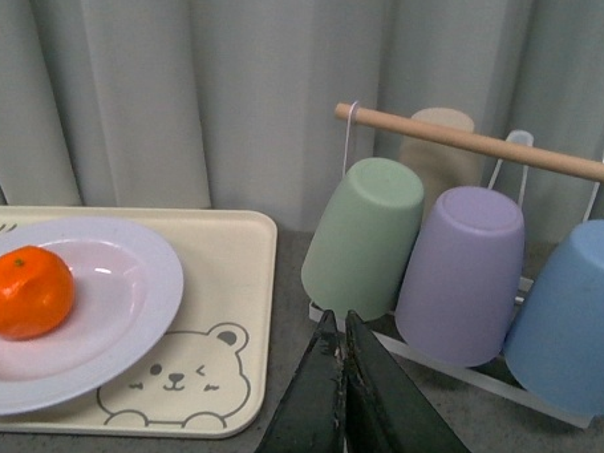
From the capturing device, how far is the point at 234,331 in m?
0.46

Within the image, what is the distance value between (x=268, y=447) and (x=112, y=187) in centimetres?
55.3

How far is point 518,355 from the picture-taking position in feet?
1.15

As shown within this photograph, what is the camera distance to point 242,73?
0.49 meters

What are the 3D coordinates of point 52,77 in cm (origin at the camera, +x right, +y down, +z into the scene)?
(-24.9, -14.8, 51.0)

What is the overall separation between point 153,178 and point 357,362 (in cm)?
50.6

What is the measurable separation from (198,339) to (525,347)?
25.3 centimetres

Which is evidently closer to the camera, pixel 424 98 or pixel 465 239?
pixel 465 239

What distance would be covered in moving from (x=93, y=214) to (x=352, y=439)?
0.55 metres

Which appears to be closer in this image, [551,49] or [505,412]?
[505,412]

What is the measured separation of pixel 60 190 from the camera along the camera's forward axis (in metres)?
0.57

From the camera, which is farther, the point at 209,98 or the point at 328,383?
the point at 209,98

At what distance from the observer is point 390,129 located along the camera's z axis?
413mm

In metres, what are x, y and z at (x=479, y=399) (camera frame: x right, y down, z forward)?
(0.135, 0.131, 0.410)

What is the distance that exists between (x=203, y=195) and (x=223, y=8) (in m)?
0.20

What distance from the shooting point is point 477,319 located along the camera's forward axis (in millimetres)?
342

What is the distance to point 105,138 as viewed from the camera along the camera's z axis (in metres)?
0.52

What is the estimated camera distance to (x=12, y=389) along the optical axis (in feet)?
1.19

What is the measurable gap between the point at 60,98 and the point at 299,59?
0.25 meters

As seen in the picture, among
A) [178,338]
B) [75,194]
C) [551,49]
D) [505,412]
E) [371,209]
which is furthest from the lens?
[75,194]

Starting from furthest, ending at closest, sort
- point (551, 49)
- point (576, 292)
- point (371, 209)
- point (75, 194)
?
point (75, 194), point (551, 49), point (371, 209), point (576, 292)

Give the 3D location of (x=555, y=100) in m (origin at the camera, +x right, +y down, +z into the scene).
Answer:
(0.251, -0.125, 0.525)

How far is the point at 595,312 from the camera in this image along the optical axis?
11.80 inches
